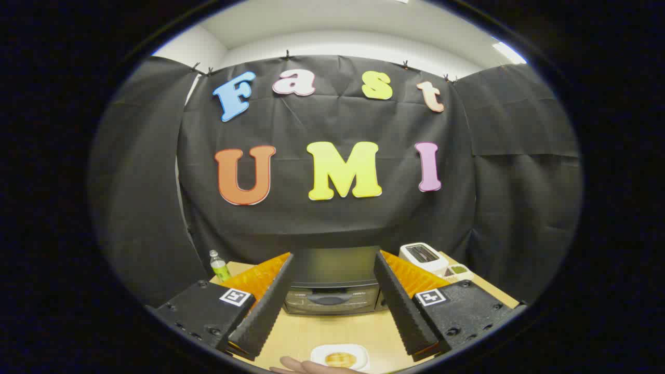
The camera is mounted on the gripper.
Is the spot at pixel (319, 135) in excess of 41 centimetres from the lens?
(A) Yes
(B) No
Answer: (A)
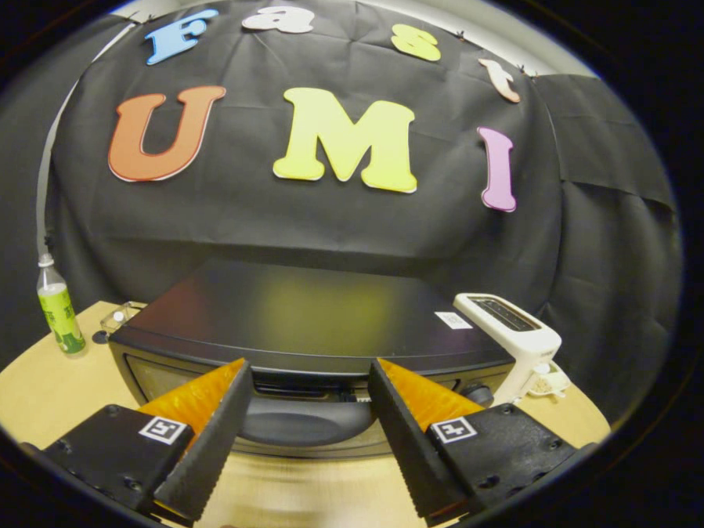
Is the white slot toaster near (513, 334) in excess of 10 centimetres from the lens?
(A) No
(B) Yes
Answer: (B)
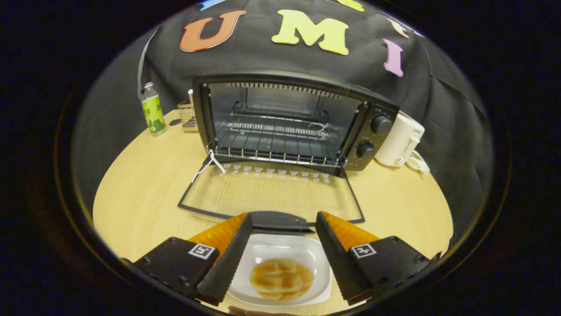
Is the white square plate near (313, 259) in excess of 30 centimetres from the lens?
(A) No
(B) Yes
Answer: (A)
